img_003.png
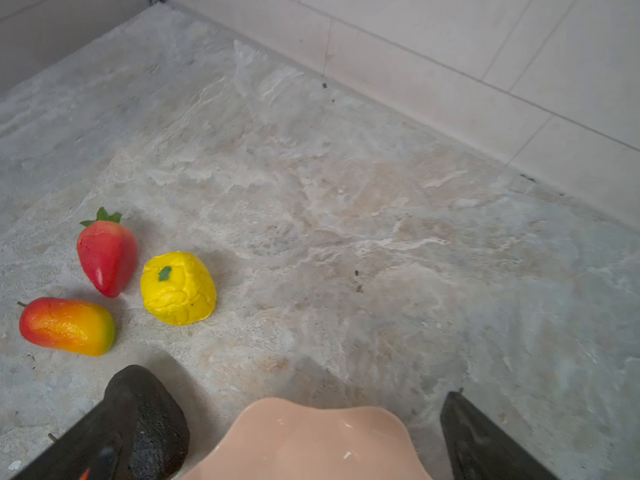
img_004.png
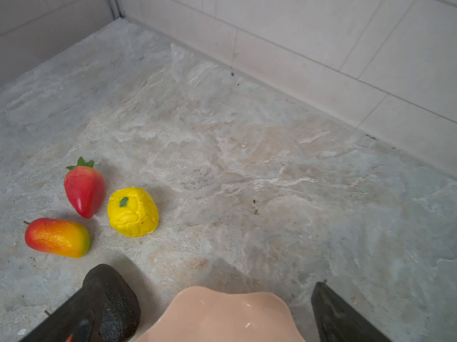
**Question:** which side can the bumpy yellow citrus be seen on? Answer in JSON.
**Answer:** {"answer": "left"}

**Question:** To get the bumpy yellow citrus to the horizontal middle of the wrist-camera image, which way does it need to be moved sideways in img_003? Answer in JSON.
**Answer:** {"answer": "right"}

